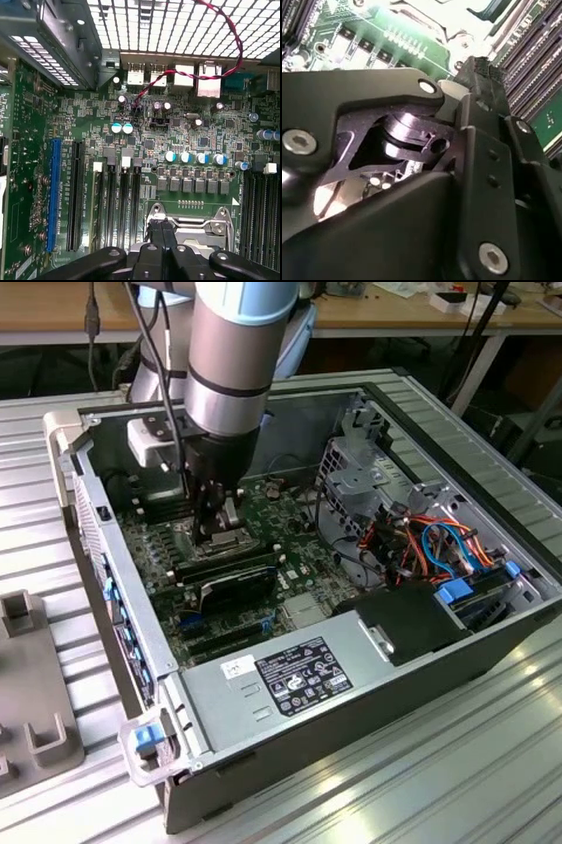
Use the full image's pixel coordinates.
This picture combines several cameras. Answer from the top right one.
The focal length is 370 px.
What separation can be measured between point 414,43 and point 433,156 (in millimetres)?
77

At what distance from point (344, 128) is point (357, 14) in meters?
0.098

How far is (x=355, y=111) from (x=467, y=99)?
0.047 meters

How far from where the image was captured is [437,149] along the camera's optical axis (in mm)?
125

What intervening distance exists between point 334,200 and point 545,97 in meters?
0.127

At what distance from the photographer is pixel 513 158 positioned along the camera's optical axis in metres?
0.113

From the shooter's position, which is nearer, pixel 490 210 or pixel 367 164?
pixel 490 210

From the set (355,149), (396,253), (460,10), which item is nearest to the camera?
(396,253)

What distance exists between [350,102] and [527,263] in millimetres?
56

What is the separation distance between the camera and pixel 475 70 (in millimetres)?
147

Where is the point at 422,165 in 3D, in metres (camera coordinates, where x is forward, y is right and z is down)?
(0.125, 0.000, 0.008)

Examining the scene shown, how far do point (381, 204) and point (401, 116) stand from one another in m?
0.043

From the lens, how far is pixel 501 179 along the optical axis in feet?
0.297

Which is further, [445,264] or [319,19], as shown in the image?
[319,19]

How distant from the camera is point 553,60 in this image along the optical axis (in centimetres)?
17.4

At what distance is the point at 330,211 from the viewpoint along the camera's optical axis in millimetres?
212

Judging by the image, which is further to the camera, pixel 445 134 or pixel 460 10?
pixel 460 10

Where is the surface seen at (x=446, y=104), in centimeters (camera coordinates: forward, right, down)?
(12.9, 0.9, -1.2)

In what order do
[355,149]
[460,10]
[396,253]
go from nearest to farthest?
[396,253]
[355,149]
[460,10]

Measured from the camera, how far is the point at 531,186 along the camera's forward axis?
0.102m

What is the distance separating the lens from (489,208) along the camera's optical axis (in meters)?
0.079

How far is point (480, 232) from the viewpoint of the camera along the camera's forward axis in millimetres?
72

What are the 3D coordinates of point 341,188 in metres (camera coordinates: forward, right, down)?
(0.220, -0.046, 0.028)
